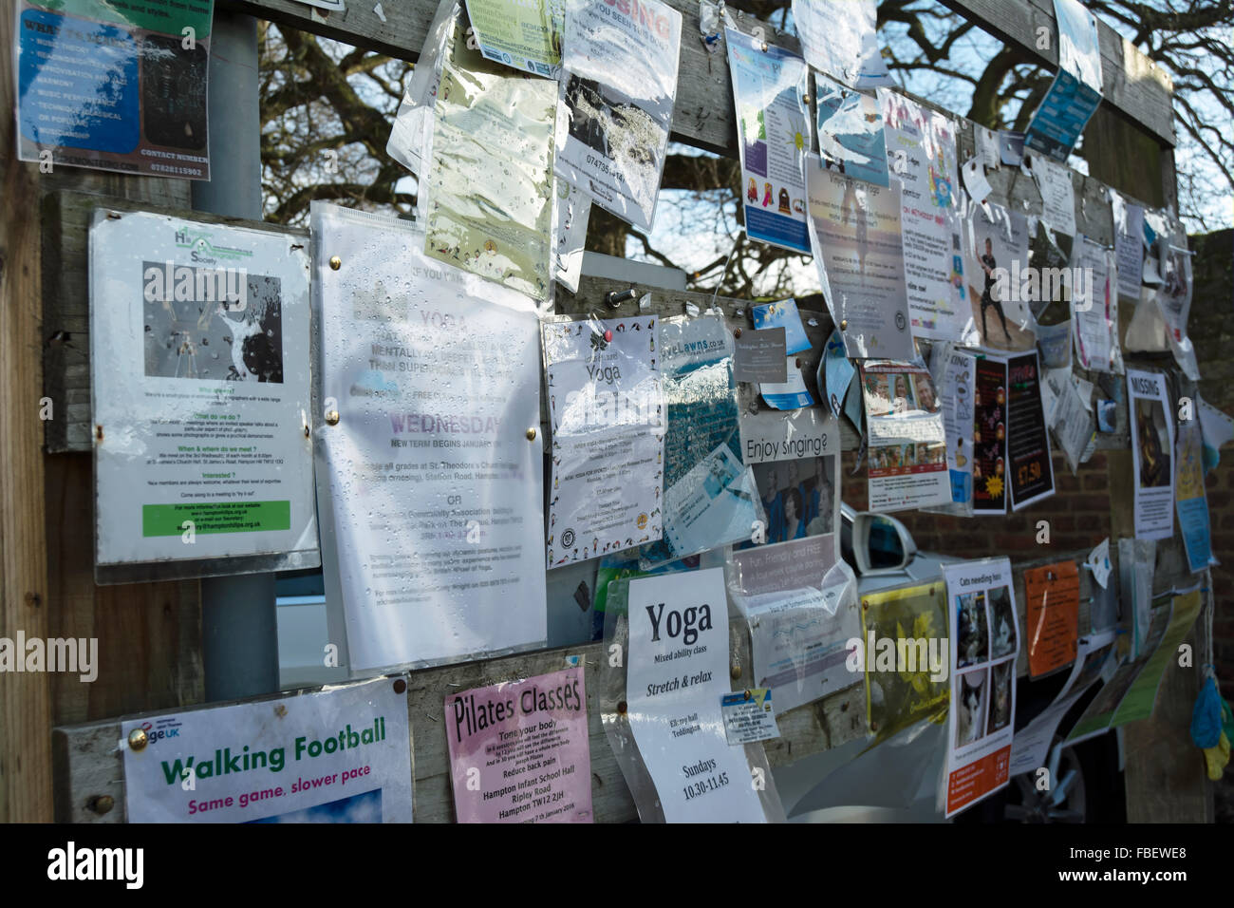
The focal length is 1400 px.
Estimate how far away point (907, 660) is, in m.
1.693
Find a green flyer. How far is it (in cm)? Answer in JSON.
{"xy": [492, 172], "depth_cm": 124.1}
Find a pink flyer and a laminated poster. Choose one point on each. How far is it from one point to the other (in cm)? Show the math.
Pink flyer: at (521, 751), depth ≈ 125.9 cm
Laminated poster: at (427, 448), depth ≈ 118.3 cm
Offset across the image ≈ 28.3 cm
Depth offset = 125.9 − 118.3 = 7.6 cm
Distance = √(offset across the image² + depth offset²) = √(28.3² + 7.6²) = 29.3 cm
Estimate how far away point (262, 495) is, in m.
1.080
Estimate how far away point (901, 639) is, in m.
1.680
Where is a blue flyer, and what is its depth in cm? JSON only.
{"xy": [772, 140], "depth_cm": 154.7}
